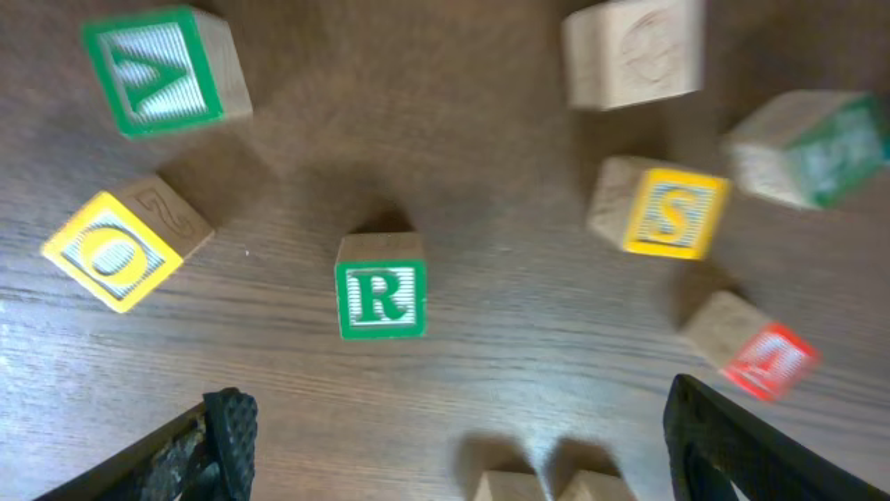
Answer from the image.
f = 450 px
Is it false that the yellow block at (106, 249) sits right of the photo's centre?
Yes
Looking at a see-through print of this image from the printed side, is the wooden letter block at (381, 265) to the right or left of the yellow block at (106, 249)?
Right
